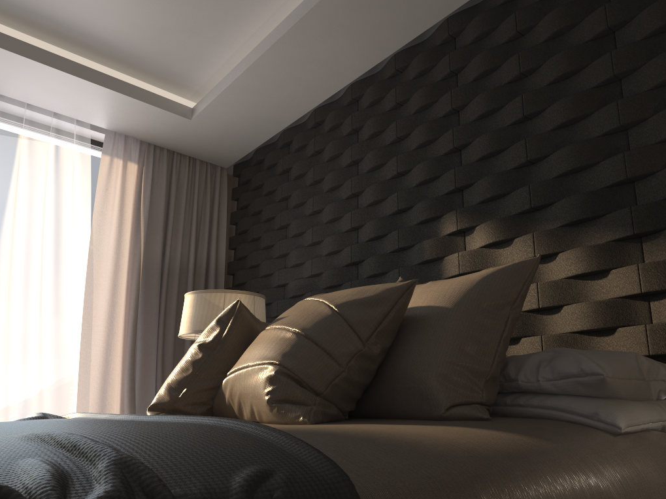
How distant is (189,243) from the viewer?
4.48 m

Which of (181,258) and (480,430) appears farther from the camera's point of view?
(181,258)

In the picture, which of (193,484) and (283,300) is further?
(283,300)

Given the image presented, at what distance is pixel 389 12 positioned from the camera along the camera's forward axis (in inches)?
110

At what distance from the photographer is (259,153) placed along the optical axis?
171 inches

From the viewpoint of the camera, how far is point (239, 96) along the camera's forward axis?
3.64 metres

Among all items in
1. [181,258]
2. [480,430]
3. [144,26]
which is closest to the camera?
[480,430]

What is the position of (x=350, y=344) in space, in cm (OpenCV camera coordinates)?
(5, 26, 159)

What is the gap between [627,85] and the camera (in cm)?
196

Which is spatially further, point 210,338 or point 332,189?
point 332,189

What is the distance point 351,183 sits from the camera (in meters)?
3.27

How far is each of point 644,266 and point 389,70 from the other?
6.05 ft

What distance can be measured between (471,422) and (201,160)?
12.3ft

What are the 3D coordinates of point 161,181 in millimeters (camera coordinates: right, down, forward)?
(-1247, -501, 4368)

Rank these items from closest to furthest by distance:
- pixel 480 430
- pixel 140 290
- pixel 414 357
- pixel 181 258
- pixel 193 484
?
pixel 193 484
pixel 480 430
pixel 414 357
pixel 140 290
pixel 181 258

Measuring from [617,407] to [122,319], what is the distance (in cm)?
332

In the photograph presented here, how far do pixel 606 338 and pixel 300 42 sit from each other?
7.01 feet

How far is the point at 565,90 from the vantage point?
7.15 feet

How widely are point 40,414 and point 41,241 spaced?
2084 millimetres

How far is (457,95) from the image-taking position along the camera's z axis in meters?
2.65

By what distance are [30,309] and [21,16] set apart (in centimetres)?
166

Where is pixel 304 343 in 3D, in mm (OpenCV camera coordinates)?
(-77, 257, 1585)

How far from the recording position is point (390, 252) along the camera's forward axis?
292cm
